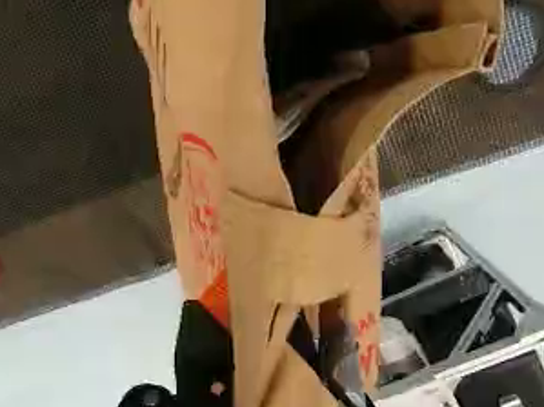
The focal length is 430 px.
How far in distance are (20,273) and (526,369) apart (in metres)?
0.757

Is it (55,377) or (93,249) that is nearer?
(93,249)

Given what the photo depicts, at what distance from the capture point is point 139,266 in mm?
536

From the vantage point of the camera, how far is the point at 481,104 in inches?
18.77

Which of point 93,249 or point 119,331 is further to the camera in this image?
point 119,331

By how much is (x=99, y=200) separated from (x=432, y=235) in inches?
34.31

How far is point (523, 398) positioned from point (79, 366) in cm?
120.5

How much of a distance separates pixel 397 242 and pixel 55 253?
89.4 cm

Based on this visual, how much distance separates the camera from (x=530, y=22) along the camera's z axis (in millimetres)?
455

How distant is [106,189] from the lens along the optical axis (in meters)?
0.509

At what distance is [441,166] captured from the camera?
49.6cm

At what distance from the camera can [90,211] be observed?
0.518 m

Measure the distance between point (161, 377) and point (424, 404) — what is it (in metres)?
0.916

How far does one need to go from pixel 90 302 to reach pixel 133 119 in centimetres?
96.4

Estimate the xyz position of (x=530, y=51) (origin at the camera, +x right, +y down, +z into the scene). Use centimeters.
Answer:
(26.2, -15.4, 46.2)

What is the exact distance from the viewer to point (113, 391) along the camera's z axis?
4.430 feet

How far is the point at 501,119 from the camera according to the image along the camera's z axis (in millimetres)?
481

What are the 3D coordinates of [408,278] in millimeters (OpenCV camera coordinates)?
(336, 189, 1097)

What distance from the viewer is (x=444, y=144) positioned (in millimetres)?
489

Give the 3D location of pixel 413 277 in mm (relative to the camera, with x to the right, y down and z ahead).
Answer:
(348, 184, 1096)
